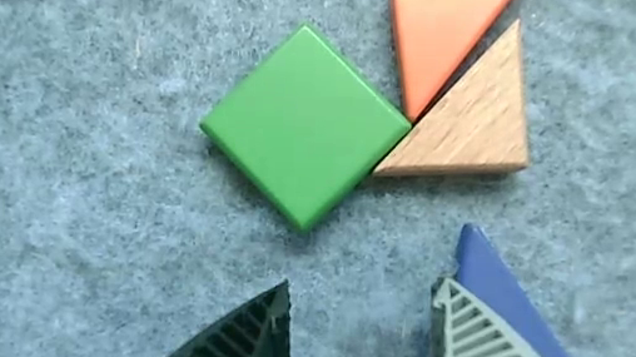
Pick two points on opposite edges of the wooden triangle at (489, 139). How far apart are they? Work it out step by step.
Real span ≈ 2.4 cm
Endpoints: (444, 95), (520, 168)
Apparent span = √((520 - 444)² + (168 - 95)²) = 105 px
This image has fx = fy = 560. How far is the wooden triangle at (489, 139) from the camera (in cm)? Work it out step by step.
Depth = focal length · real span / apparent span = 560 · 2.4 / 105 = 12.8 cm
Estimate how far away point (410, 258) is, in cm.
13.4
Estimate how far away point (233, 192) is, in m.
0.136
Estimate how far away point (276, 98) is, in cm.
12.9
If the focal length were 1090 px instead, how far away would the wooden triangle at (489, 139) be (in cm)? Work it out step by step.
Depth = focal length · real span / apparent span = 1090 · 2.4 / 105 = 24.9 cm
